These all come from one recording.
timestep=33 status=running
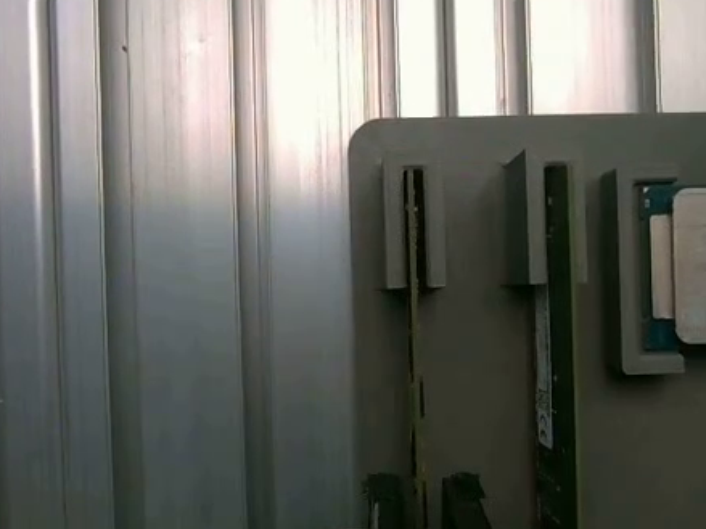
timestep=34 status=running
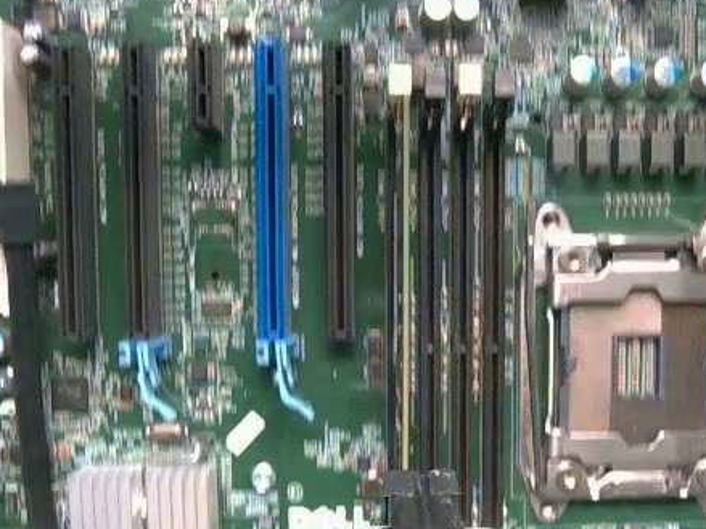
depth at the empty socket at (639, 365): 19.8 centimeters
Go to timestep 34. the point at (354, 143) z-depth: 20.1 centimeters
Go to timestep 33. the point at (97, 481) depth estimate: 18.7 centimeters
